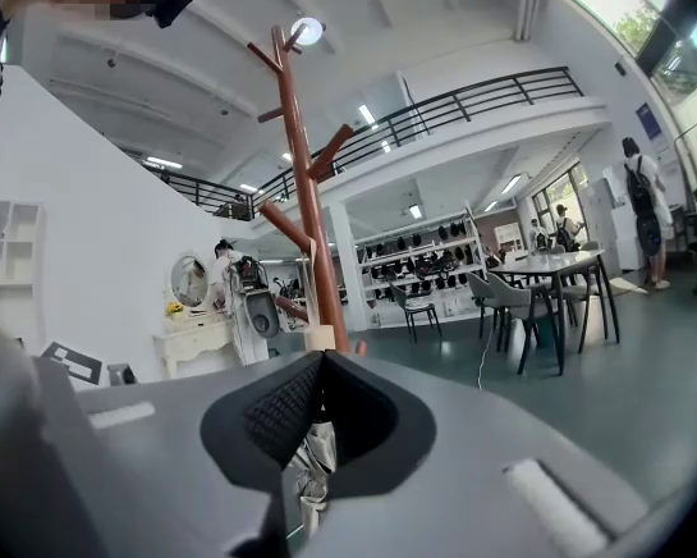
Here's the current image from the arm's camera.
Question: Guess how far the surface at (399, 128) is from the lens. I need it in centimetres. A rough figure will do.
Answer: approx. 281 centimetres

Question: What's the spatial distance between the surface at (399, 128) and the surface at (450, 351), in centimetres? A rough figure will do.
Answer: approx. 352 centimetres

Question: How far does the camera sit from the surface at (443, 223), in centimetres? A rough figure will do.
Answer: approx. 305 centimetres

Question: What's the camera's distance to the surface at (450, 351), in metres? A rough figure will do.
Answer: approx. 1.92 metres

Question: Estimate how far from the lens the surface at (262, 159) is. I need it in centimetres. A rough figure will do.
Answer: approx. 468 centimetres

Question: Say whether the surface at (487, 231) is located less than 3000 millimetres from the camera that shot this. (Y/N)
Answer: N

